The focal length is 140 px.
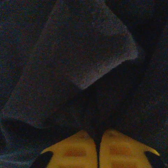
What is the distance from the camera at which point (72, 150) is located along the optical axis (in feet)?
0.226

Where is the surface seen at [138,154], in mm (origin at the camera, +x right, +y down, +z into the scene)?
(23, 30, 57)

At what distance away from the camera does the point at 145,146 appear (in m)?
0.064

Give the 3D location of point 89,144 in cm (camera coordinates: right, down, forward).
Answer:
(0.3, 3.0, 6.8)

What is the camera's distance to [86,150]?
0.214 feet

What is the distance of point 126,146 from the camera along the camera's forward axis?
67mm

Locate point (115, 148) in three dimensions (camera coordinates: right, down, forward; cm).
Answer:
(1.5, 3.2, 6.7)

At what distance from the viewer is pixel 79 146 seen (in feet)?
0.228

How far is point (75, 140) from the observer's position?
7.3 centimetres

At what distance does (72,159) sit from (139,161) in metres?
0.028

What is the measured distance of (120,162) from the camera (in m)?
0.056

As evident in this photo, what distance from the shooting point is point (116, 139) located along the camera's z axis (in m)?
0.072

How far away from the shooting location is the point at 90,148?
6.6 centimetres
